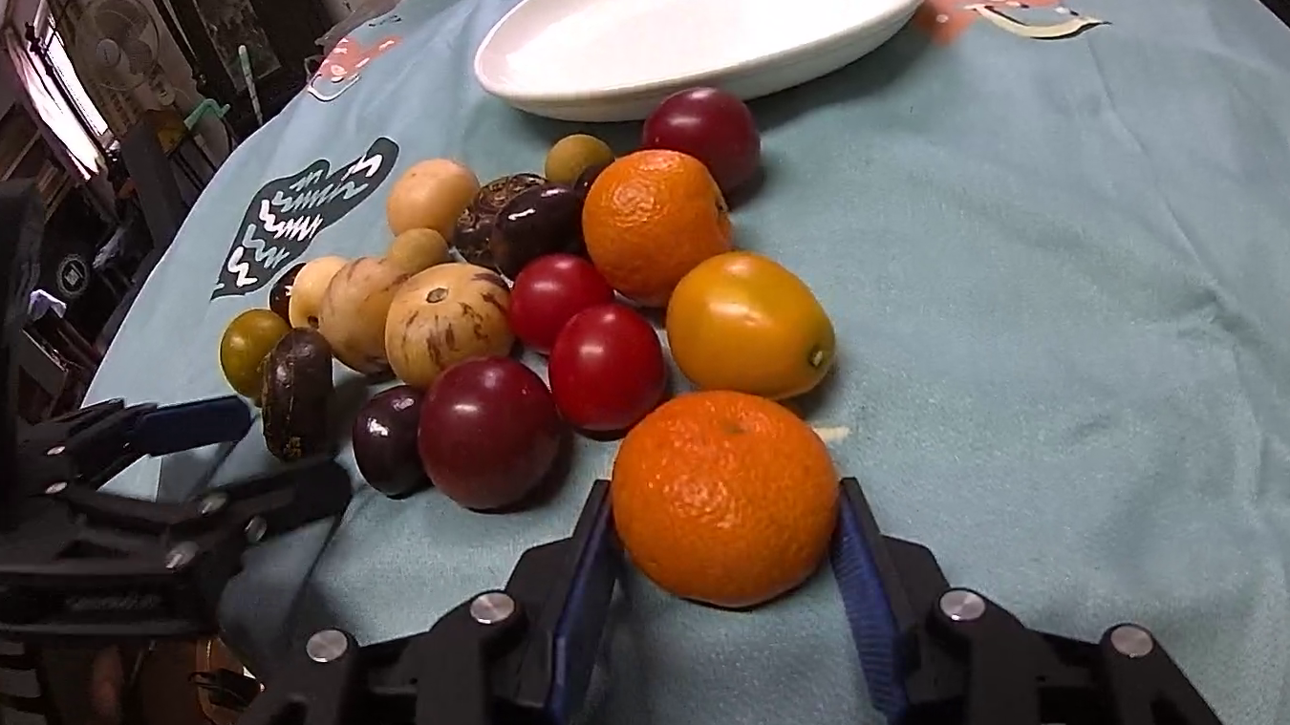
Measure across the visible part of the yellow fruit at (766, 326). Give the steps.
Real span ≈ 4.1 cm
Edges: (667, 311), (834, 337)
Apparent span = √((834 − 667)² + (337 − 311)²) = 169 px
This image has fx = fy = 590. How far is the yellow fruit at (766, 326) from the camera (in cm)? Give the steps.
Depth = focal length × real span ÷ apparent span = 590 × 4.1 ÷ 169 = 14.3 cm
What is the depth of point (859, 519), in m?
0.099
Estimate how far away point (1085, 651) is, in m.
0.066
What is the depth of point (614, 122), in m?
0.252
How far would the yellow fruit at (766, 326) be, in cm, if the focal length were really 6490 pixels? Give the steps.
Depth = focal length × real span ÷ apparent span = 6490 × 4.1 ÷ 169 = 157.4 cm
